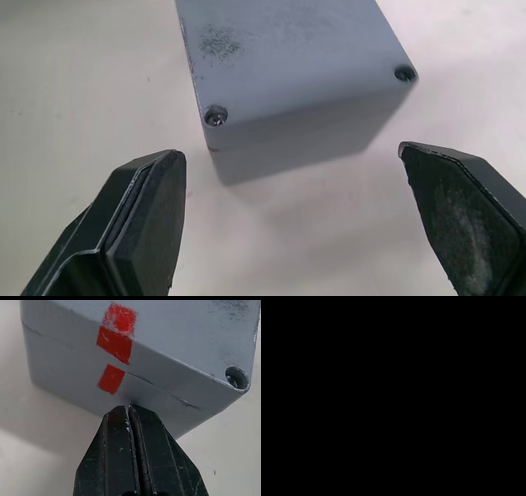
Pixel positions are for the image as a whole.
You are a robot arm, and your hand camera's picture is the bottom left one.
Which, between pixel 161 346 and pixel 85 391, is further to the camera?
pixel 85 391

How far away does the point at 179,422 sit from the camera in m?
0.095

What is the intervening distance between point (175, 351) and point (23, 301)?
49 mm

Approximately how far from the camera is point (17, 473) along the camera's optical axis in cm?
9.9

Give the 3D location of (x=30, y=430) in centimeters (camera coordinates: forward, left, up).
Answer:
(10.9, 4.4, -1.4)

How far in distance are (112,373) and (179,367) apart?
0.025 metres

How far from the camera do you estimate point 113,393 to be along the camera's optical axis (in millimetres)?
99

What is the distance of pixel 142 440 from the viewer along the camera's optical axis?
0.243 ft

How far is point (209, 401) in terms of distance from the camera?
85 mm

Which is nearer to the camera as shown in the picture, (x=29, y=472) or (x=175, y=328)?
(x=175, y=328)

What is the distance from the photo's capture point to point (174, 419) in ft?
0.311

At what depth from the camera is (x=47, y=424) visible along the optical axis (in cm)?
11.2

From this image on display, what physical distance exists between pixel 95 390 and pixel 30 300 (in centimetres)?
4.3

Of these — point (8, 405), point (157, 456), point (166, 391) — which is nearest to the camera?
point (157, 456)

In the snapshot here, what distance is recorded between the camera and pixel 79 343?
0.276 ft

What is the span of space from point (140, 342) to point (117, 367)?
1.7 centimetres

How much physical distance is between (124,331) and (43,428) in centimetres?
6.1

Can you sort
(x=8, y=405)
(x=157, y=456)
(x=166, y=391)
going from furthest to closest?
1. (x=8, y=405)
2. (x=166, y=391)
3. (x=157, y=456)

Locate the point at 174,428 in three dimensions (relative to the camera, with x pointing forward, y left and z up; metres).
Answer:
(0.099, -0.016, -0.011)

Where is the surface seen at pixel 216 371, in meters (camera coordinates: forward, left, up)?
(0.077, -0.025, 0.008)

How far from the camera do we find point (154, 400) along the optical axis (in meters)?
0.091

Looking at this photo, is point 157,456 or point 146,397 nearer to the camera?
point 157,456

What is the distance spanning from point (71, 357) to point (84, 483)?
0.158ft
